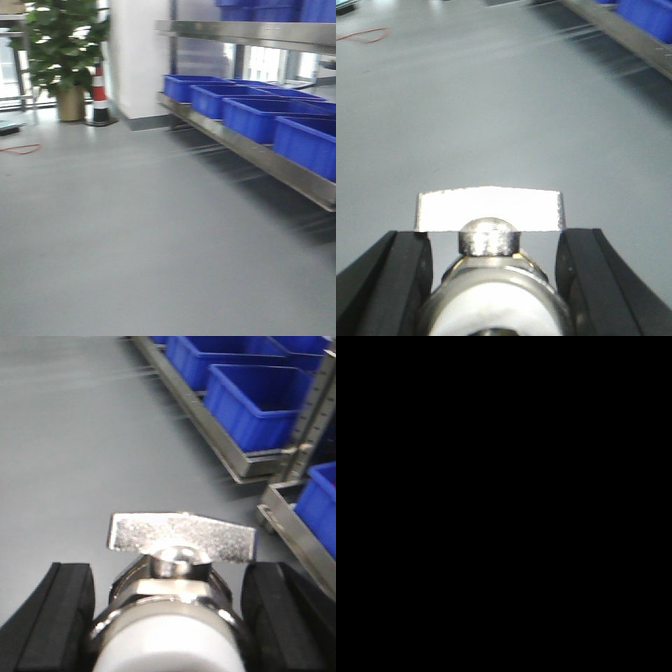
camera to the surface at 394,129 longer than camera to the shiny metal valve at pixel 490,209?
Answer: yes
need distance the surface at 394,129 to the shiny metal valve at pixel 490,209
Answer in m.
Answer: 1.77
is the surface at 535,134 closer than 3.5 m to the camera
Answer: yes
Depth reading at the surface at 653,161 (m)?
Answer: 1.60
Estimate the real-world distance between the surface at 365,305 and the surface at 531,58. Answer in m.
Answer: 2.30
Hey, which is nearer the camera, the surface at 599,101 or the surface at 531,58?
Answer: surface at 599,101
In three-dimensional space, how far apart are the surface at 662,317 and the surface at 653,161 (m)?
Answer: 1.65
